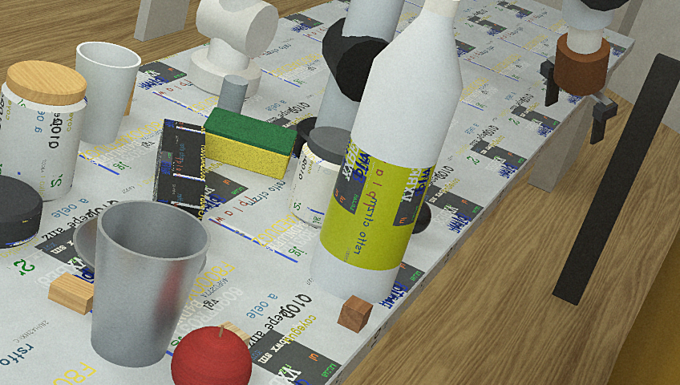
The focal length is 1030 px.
<question>What's the distance to the spot at pixel (553, 41) from the camera position? (in cm) Roughly is fine. Don't use digits.</question>
<answer>two hundred seventeen centimetres</answer>
<question>Find the depth of the jar near (42, 125). (in cm) Roughly is fine. Don't use digits.</question>
<answer>ninety-eight centimetres</answer>
<question>How far back from the lens is the spot at pixel (374, 53)? (in cm) Roughly is fine. Don't use digits.</question>
<answer>one hundred twenty-one centimetres</answer>
